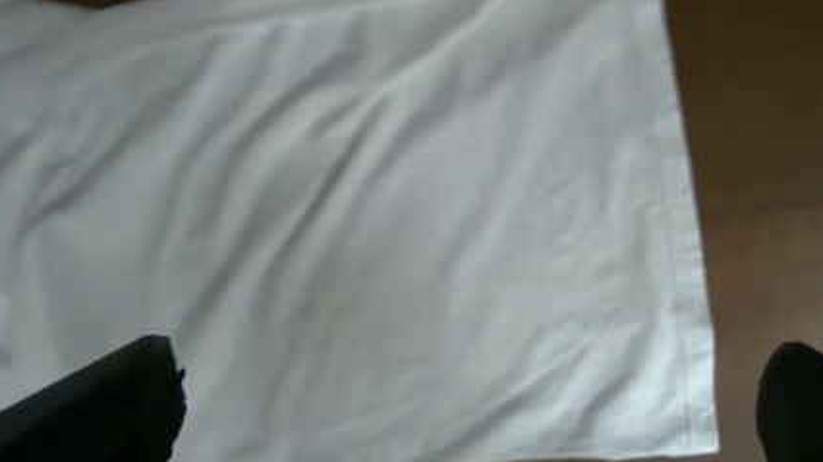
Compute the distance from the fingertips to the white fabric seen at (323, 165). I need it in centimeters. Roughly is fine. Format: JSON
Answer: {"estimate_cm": 40}
